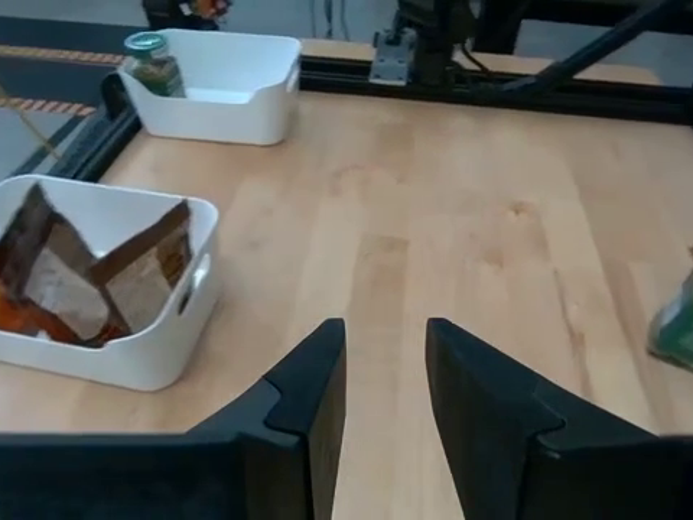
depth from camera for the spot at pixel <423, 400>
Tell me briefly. In this image, the depth of the spot at pixel <423, 400> is roughly 34.9 cm.
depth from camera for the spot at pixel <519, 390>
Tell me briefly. The spot at pixel <519, 390> sits 6.9 cm from the camera.
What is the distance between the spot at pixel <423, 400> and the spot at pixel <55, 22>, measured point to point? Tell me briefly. Straight-line distance, the spot at pixel <423, 400> to the spot at pixel <55, 22>: 368.8 cm.
